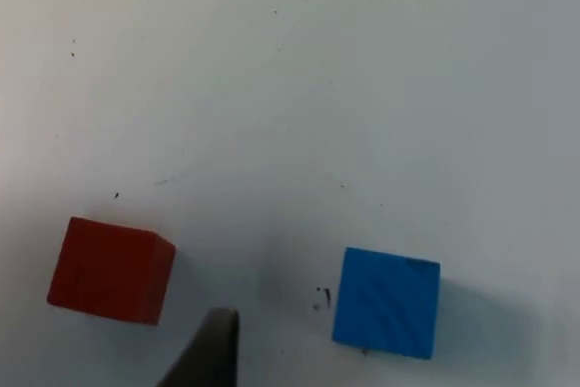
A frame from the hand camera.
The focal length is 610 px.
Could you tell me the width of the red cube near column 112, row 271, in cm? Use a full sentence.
To fit around the red cube near column 112, row 271, the fingers should spread 6.6cm.
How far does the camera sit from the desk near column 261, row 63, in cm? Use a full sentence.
The depth of the desk near column 261, row 63 is 41.1cm.
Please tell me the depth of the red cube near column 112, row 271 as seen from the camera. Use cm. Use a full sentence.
The red cube near column 112, row 271 has a depth from the camera of 32.9cm.
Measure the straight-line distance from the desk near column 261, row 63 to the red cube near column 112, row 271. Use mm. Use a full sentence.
A string stretched from the desk near column 261, row 63 to the red cube near column 112, row 271 would measure 173mm.
